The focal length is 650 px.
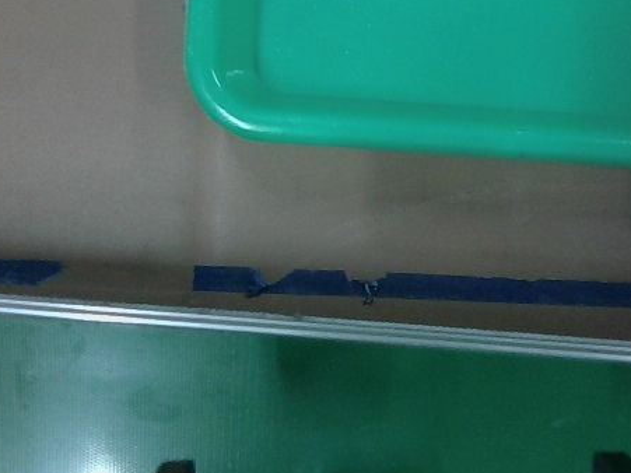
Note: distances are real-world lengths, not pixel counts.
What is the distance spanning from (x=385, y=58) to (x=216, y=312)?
12.0 centimetres

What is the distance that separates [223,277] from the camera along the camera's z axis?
0.835 ft

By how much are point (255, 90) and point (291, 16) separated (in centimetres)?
3.4

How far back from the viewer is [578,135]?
0.223 m

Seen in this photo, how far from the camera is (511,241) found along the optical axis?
0.250 metres

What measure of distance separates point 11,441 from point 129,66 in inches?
5.48

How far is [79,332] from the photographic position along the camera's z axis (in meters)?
0.189

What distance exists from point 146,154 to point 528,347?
0.515 feet

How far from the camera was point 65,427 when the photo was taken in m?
0.190

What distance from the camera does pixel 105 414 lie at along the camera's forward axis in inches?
7.46

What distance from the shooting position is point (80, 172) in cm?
25.5

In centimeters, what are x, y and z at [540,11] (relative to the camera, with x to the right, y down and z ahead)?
(8.6, -8.5, 24.4)

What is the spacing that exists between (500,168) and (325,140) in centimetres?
7.2

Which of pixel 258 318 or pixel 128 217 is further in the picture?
pixel 128 217

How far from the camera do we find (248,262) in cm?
25.4

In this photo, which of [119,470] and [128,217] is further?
[128,217]

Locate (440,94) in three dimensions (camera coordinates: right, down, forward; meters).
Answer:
(0.048, -0.054, 0.247)

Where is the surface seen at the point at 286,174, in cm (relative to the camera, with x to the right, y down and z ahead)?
(-1.1, -2.4, 25.2)

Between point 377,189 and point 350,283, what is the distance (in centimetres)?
3.8

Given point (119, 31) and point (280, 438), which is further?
point (119, 31)

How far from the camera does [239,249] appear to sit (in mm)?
254
